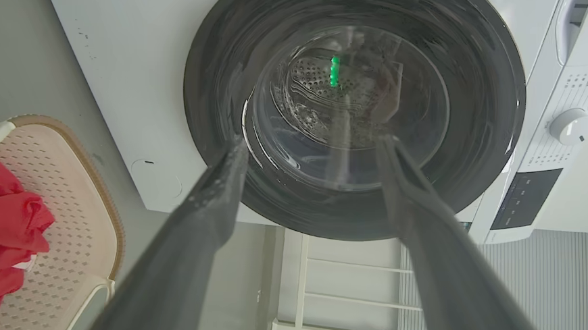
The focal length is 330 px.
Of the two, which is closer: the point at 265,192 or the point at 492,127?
the point at 492,127

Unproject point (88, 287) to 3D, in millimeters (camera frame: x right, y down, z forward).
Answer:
(-307, 184, 537)

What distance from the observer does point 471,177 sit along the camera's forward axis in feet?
1.579

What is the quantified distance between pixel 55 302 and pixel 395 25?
2.018ft

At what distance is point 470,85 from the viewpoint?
41.0 cm

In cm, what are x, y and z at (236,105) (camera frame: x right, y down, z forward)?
(-8.9, -9.4, 52.1)

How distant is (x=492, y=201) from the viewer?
22.35 inches

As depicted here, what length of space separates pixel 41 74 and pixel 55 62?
0.034 metres

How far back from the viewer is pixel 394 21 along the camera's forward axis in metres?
0.388

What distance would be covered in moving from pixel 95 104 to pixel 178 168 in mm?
194

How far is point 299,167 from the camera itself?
0.604m

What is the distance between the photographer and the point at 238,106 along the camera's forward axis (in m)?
0.524

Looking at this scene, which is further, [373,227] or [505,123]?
[373,227]

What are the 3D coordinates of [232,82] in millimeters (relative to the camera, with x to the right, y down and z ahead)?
(-91, -124, 493)

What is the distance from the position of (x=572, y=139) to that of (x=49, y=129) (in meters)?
0.709

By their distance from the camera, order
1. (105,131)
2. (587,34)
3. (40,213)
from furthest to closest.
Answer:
(105,131)
(40,213)
(587,34)

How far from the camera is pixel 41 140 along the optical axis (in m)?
0.404

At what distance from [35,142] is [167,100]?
207 millimetres

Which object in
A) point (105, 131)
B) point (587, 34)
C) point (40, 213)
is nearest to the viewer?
point (587, 34)

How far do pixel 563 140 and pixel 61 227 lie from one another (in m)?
0.782

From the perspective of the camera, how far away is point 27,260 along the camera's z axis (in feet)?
1.585

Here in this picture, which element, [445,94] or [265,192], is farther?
[265,192]

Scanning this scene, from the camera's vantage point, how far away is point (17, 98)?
19.59 inches
